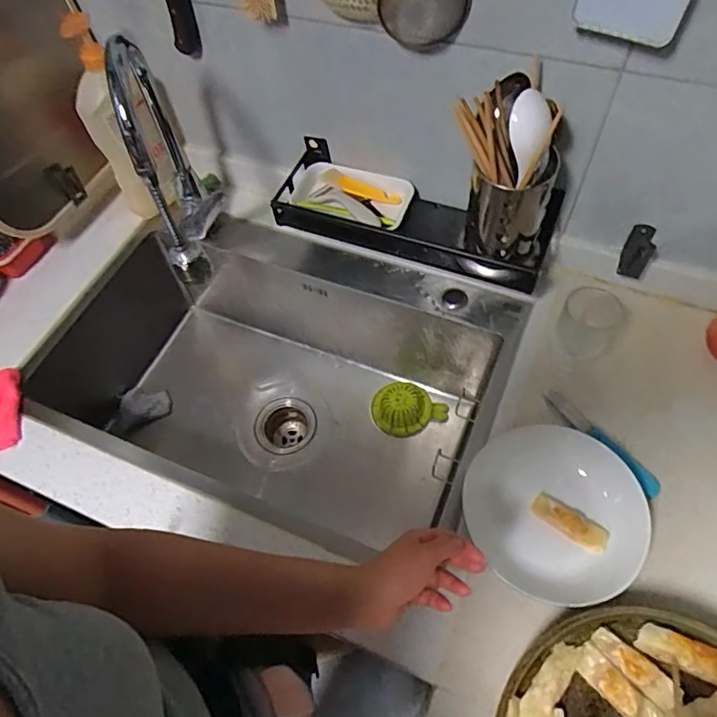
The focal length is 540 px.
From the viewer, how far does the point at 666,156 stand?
0.634m

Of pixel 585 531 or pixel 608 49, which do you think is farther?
pixel 585 531

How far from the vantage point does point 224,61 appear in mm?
774

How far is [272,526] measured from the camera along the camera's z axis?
26.14 inches

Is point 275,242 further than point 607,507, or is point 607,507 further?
point 275,242

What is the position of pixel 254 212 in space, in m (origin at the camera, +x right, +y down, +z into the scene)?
(-0.175, -0.245, 0.904)

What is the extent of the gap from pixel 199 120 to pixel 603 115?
2.059 ft

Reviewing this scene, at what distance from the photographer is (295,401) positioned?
0.977m

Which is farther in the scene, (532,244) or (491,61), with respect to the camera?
(532,244)

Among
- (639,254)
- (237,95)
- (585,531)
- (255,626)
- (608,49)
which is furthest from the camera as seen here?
(237,95)

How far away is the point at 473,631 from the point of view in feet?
1.947

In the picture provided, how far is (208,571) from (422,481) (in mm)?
468

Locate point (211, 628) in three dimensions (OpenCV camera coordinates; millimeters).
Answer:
(-117, 215, 430)

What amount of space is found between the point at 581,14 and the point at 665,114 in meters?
0.153

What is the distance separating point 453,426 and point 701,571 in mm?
413

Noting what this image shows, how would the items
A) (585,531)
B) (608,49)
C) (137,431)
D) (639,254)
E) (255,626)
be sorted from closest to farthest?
(255,626) → (608,49) → (585,531) → (639,254) → (137,431)

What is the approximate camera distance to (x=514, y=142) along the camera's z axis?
0.621 metres

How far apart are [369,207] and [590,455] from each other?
46.0 cm

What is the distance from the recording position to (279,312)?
97.8 cm

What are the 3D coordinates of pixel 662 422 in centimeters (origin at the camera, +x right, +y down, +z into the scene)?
(38.9, 8.2, 68.8)

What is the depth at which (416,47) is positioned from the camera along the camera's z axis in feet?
2.099

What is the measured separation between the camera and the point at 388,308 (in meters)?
0.838

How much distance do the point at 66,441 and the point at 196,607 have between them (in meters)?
0.397
